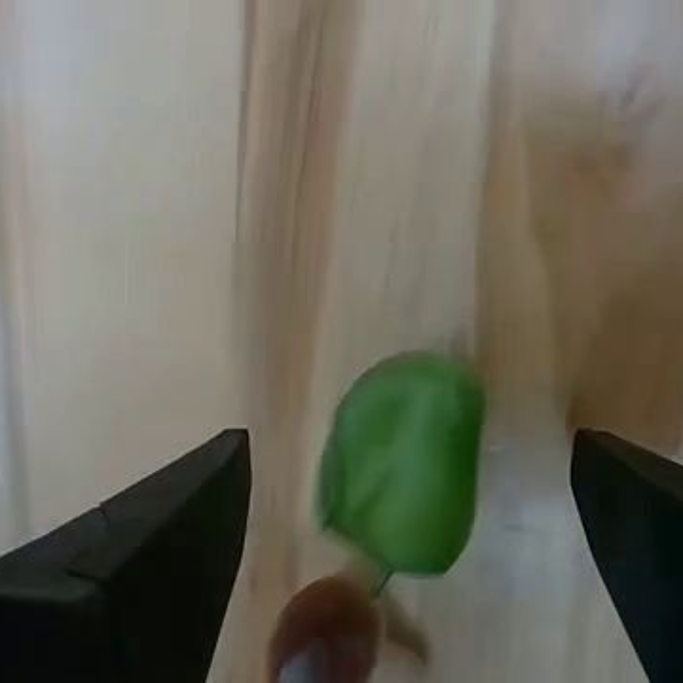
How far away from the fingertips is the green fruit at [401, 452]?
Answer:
0.011 meters
